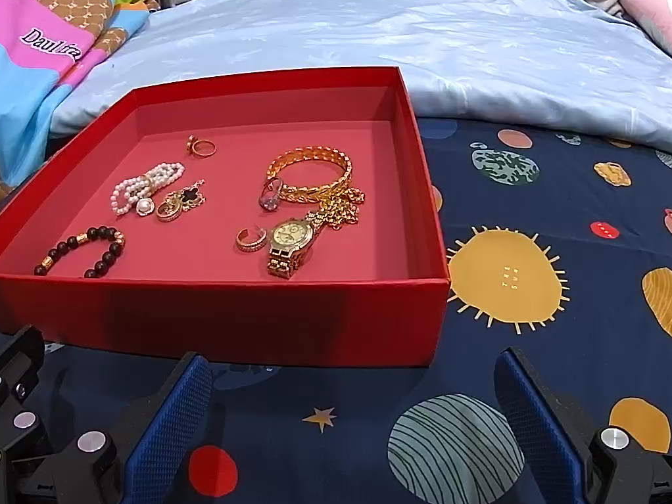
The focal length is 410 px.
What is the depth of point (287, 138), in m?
0.31
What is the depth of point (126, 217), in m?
0.24
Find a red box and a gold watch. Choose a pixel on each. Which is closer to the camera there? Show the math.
Red box: pixel (367, 298), depth ≈ 13.0 cm
Gold watch: pixel (290, 244), depth ≈ 19.8 cm
Comparison: 13.0 < 19.8
Answer: red box
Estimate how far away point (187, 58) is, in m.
0.41
